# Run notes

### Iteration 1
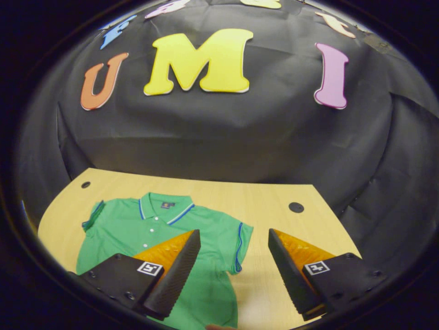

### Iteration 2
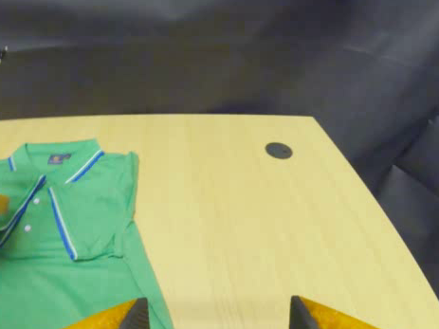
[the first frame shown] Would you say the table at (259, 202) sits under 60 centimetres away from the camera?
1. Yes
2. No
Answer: 1
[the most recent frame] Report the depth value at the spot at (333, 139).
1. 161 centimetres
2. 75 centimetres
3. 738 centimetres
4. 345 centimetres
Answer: 2
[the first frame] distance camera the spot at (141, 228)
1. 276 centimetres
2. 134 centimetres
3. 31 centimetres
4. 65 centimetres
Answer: 3
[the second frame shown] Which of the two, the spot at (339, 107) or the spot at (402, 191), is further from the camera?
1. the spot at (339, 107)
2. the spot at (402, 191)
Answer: 2
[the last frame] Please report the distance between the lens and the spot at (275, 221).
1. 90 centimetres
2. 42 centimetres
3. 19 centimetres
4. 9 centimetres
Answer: 2
